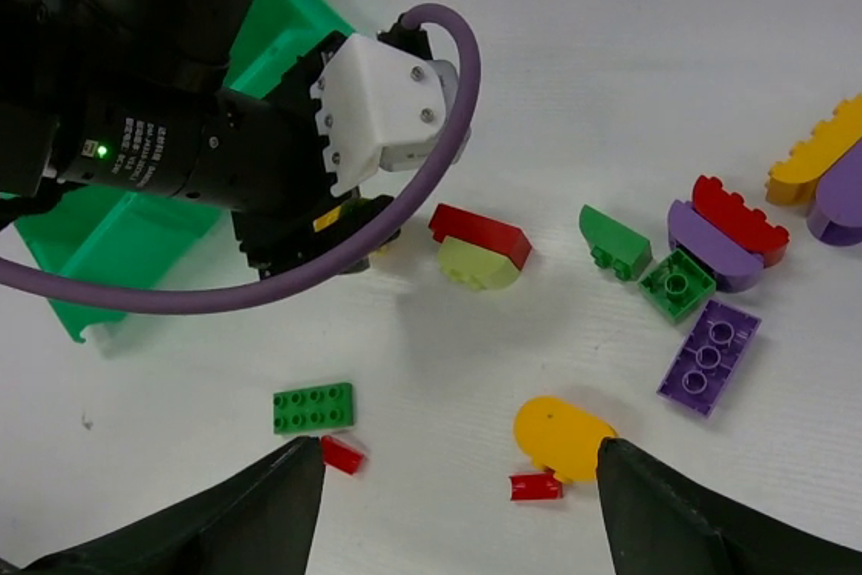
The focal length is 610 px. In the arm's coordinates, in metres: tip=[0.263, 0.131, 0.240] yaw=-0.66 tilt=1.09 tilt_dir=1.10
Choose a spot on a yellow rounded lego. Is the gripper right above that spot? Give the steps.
Yellow rounded lego: at (556, 432)
Going straight down, the gripper lands at: (599, 472)
Offset right in the picture: about -0.019 m
Offset up in the picture: about 0.022 m
Picture right, in the arm's axes = (cos(yaw), sin(yaw)) = (cos(-0.66), sin(-0.66)) = (0.790, -0.613)
Picture up, in the arm's axes = (-sin(yaw), cos(yaw)) = (0.613, 0.790)
Move = offset right * picture right + offset up * picture up = -0.019 * (0.790, -0.613) + 0.022 * (0.613, 0.790) = (-0.002, 0.029) m
New position = tip + move = (0.263, 0.131) + (-0.002, 0.029) = (0.261, 0.160) m
Distance to move = sqrt((-0.002)^2 + 0.029^2) = 0.029 m
Lined up (within 0.02 m)? 0.029 >= 0.02, so no
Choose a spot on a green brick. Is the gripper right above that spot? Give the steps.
Green brick: at (324, 406)
Going straight down, the gripper lands at: (599, 472)
Offset right in the picture: about -0.193 m
Offset up in the picture: about 0.049 m
Picture right, in the arm's axes = (cos(yaw), sin(yaw)) = (cos(-0.66), sin(-0.66)) = (0.790, -0.613)
Picture up, in the arm's axes = (-sin(yaw), cos(yaw)) = (0.613, 0.790)
Move = offset right * picture right + offset up * picture up = -0.193 * (0.790, -0.613) + 0.049 * (0.613, 0.790) = (-0.122, 0.157) m
New position = tip + move = (0.263, 0.131) + (-0.122, 0.157) = (0.141, 0.288) m
Distance to move = sqrt((-0.122)^2 + 0.157^2) = 0.199 m
Lined up (within 0.02 m)? 0.199 >= 0.02, so no
